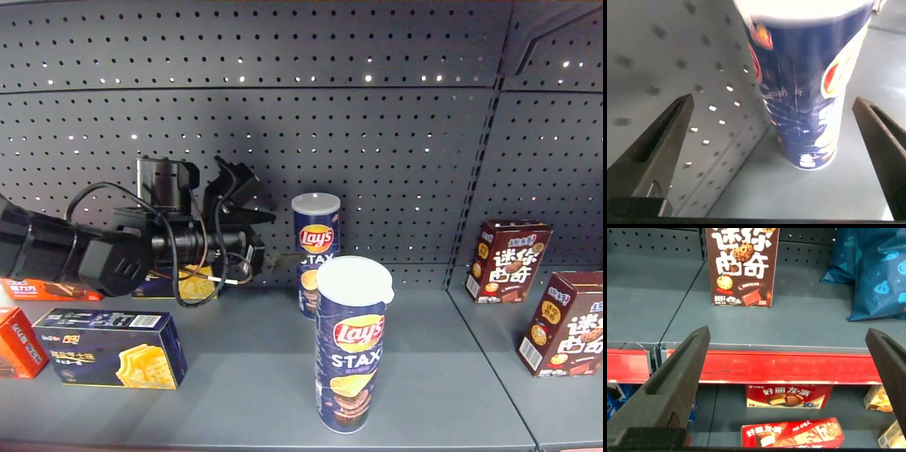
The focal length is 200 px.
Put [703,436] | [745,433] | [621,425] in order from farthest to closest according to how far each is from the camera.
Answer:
1. [703,436]
2. [745,433]
3. [621,425]

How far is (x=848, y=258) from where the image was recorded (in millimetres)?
383

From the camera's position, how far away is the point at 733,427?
2.019 feet

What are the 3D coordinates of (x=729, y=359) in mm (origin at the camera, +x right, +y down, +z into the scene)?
(-32, 24, 245)

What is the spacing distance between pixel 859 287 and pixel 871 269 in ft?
0.104

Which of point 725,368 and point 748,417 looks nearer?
point 725,368

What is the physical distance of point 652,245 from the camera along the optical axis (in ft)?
1.490

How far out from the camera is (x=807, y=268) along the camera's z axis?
1.599ft

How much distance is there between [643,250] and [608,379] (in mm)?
331

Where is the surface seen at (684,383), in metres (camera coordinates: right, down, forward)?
(-0.031, 0.019, 0.090)

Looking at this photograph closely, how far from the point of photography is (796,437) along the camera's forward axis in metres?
0.477

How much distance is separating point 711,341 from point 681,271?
237 millimetres

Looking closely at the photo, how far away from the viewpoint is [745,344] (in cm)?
25.1

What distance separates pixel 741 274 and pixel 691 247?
0.781 ft

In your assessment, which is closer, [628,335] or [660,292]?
[628,335]

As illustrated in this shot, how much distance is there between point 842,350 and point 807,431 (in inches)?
12.56

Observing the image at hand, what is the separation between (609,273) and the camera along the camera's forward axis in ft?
1.271

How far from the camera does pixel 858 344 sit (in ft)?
0.845

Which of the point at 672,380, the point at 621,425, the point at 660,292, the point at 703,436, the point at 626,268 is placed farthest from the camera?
the point at 703,436

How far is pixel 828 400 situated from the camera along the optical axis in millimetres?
676

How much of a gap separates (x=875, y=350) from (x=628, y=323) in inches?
11.08

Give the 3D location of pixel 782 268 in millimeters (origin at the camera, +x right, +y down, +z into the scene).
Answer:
(62, -171, 478)

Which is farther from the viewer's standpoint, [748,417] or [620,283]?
[748,417]
